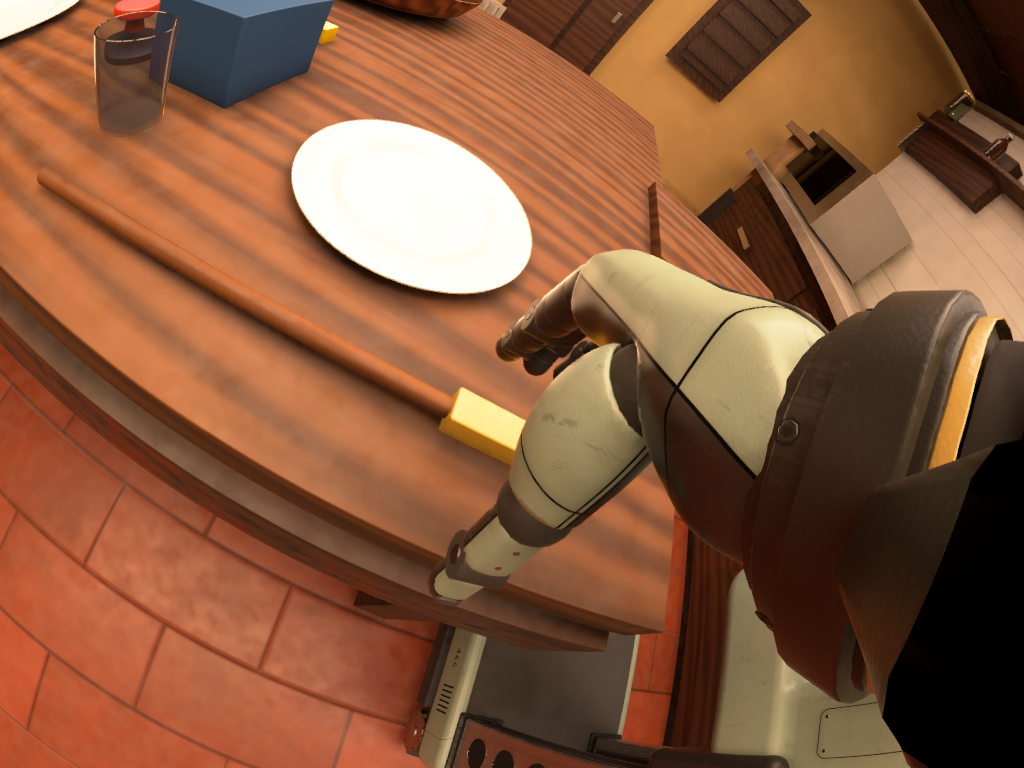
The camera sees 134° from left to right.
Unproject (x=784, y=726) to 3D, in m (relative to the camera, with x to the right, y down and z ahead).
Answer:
(0.256, 0.322, 0.266)

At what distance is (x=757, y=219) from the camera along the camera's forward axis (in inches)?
87.11

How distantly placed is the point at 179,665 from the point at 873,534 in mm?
1149

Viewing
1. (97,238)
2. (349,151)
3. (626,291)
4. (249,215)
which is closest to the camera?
(626,291)

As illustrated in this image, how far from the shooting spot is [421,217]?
39.7 centimetres

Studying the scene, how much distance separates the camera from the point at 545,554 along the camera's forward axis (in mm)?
306

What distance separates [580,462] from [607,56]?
348.0cm

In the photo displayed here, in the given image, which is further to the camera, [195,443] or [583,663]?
[583,663]

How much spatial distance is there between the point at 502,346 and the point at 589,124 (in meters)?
0.862

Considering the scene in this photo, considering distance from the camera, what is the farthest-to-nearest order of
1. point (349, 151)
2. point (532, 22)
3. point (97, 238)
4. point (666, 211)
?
point (532, 22) → point (666, 211) → point (349, 151) → point (97, 238)

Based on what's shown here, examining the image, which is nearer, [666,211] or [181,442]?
[181,442]

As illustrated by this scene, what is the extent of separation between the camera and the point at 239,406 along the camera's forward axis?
0.237 meters

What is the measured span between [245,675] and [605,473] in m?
1.078

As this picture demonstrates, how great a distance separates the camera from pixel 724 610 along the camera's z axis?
4.123ft

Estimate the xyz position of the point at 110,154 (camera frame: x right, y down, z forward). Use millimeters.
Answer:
(-363, -208, 238)

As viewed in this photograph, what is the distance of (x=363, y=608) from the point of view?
0.900m

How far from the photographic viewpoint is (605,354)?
0.093 meters

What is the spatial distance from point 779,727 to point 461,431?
1.344 ft

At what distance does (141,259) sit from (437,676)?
0.984 m

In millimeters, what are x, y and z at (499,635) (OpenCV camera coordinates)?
(-12, 247, 382)

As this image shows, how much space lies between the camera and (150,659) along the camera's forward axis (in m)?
0.594

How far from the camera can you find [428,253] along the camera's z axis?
37.8 cm

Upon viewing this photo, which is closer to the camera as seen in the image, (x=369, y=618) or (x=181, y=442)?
(x=181, y=442)
